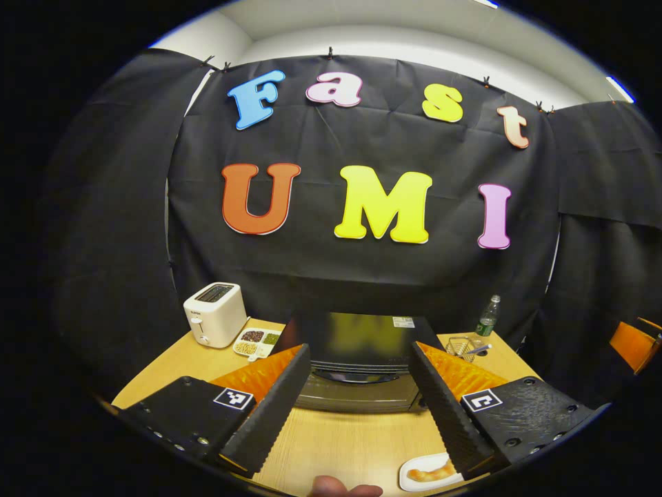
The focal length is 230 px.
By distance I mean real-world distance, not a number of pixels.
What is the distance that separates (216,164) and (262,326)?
26.67 inches

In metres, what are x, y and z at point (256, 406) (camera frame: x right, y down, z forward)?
(-0.036, 0.074, 0.066)

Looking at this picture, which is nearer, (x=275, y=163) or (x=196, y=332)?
(x=196, y=332)

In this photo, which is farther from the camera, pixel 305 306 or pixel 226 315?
pixel 305 306

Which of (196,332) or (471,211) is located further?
(471,211)

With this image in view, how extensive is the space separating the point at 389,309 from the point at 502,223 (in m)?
0.569

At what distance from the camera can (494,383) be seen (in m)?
0.063

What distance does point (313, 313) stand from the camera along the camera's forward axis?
1.549 ft

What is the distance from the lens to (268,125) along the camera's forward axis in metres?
0.690

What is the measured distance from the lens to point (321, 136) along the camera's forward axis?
0.698 meters

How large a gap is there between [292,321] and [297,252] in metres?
0.346

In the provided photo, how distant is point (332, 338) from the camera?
14.54 inches

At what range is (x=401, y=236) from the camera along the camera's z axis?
0.713 m

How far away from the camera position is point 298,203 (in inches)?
28.64

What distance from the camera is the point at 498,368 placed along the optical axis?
1.279 feet

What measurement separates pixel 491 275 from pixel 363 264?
50.3 centimetres

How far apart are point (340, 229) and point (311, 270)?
0.599ft

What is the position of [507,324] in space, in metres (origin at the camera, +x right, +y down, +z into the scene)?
(0.759, 0.386, 0.679)

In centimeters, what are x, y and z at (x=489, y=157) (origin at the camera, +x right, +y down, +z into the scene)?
(58.8, -41.4, 61.7)

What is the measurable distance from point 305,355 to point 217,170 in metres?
0.812

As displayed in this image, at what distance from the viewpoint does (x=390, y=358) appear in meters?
0.303
